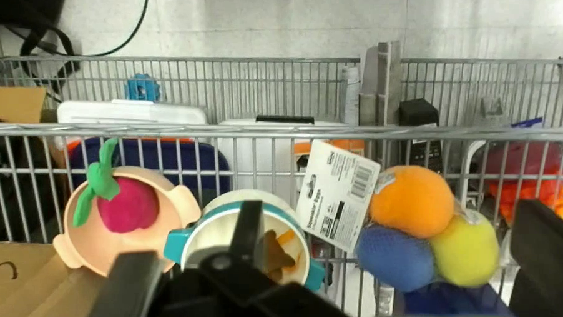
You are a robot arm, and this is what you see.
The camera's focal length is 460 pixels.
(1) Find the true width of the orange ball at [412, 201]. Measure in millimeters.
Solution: Around 81 millimeters across.
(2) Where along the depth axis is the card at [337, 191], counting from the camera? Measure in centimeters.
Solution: The depth is 46.7 centimeters.
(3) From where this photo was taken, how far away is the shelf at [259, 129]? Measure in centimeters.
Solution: Somewhere near 49.0 centimeters.
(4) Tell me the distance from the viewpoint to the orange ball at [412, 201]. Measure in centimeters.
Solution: 43.2 centimeters from the camera.
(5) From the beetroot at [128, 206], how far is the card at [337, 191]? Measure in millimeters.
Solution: Approximately 203 millimeters.
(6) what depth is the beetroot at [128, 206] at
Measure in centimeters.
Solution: Roughly 43.5 centimeters from the viewpoint.
